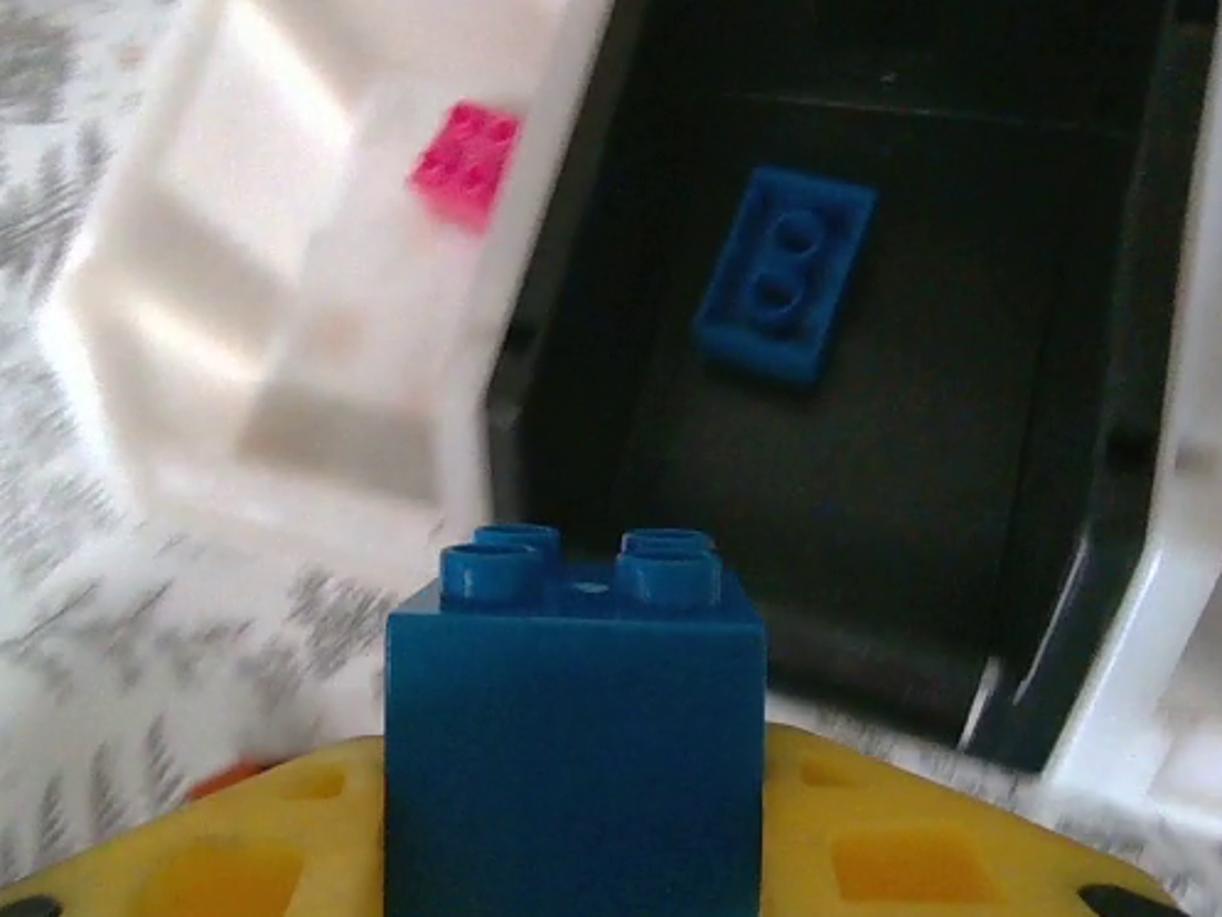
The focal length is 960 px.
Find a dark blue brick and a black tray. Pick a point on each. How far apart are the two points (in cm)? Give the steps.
Dark blue brick: at (576, 778), depth ≈ 7.9 cm
Black tray: at (989, 446), depth ≈ 23.7 cm
Difference in the image plane ≈ 10.9 cm
Depth difference = 23.7 - 7.9 = 15.8 cm
Straight-line distance = √(difference in the image plane² + depth difference²) = √(10.9² + 15.8²) = 19.2 cm
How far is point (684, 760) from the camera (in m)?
0.08
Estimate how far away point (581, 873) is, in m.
0.08
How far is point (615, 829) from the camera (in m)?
0.08
